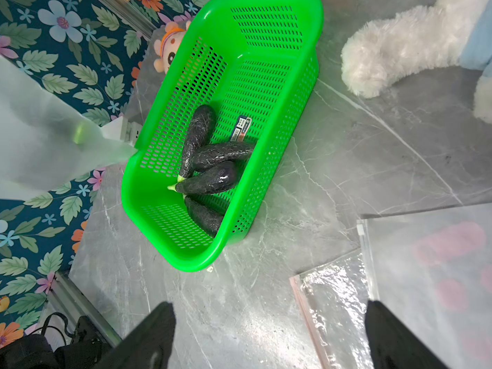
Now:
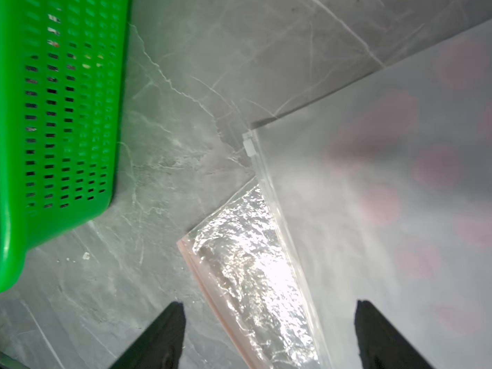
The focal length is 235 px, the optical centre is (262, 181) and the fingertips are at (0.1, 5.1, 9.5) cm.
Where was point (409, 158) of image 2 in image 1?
[477, 267]
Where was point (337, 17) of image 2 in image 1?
[432, 168]
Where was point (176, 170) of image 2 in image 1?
[298, 229]
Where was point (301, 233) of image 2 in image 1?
[387, 298]
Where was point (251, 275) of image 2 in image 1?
[340, 319]
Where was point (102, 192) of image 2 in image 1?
[245, 229]
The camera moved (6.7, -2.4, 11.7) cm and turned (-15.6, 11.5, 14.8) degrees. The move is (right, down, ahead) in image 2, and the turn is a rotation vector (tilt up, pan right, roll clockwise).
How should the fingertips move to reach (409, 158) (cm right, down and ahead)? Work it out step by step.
Match in image 1: (477, 267)
Lens distortion: small
With the camera's turn undone = (477, 267) rotated by (15.6, -11.5, -14.8) degrees = (403, 151)
Shift in y = 151 − 158 = -7 px, too small to triangulate
Depth ≈ 14.9 cm
Right of the camera ≈ 9.3 cm
Down from the camera ≈ -1.3 cm
Offset = (right, down, depth) − fingertips = (9.3, -1.3, 14.9) − (0.1, 5.1, 9.5) = (9.2, -6.4, 5.4) cm
Between the fingers? no
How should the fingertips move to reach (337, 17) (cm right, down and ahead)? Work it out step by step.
Match in image 1: (432, 168)
Lens distortion: small, but non-square pixels can throw off triangulation
Depth ≈ 15.8 cm
Right of the camera ≈ 5.0 cm
Down from the camera ≈ -10.3 cm
Offset = (right, down, depth) − fingertips = (5.0, -10.3, 15.8) − (0.1, 5.1, 9.5) = (4.9, -15.4, 6.3) cm
Between the fingers? no
